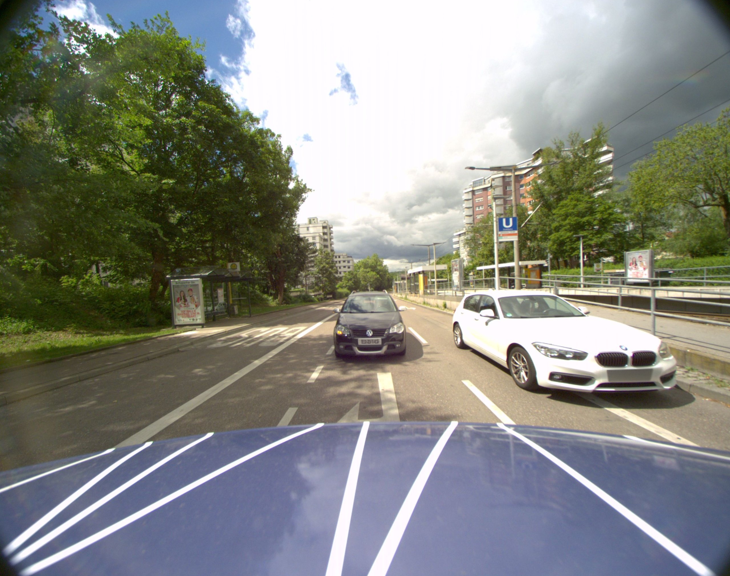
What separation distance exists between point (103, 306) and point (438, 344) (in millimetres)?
16568

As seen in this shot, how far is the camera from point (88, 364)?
6326mm

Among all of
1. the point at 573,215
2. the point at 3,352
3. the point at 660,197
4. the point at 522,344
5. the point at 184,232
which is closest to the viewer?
the point at 522,344

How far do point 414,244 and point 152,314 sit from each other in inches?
1597

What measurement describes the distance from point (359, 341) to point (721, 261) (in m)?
29.6

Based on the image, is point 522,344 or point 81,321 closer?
point 522,344

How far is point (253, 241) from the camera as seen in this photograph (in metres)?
14.9

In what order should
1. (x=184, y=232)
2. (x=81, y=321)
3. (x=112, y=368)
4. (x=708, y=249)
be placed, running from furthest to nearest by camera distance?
(x=708, y=249)
(x=184, y=232)
(x=81, y=321)
(x=112, y=368)

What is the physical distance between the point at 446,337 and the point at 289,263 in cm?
2531

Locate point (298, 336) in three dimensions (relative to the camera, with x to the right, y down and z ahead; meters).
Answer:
(-2.56, 1.86, 10.00)

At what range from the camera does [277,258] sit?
31752 mm

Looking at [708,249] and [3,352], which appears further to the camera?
[708,249]

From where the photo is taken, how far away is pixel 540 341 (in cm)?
361

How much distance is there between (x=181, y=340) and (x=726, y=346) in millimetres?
13527

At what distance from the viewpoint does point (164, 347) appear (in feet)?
27.0

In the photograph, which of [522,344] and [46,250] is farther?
[46,250]

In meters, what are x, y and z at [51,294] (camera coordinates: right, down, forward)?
(-14.07, 0.31, 11.79)

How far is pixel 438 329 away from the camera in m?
10.1

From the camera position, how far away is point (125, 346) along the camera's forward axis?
320 inches

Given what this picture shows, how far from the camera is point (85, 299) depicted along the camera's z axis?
12.9 metres

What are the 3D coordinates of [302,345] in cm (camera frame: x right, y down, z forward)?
(-197, 182, 820)

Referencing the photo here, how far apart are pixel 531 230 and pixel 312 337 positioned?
48634 mm

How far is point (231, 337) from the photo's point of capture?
10.2 metres
